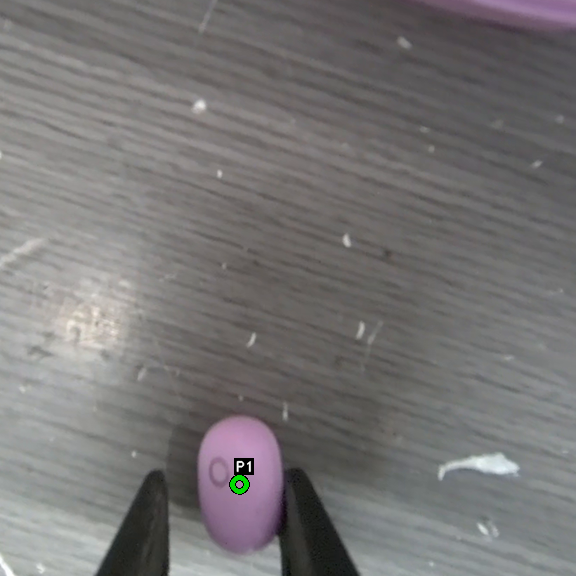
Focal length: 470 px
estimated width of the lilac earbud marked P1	1.6 centimeters.
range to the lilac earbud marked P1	8.7 centimeters.
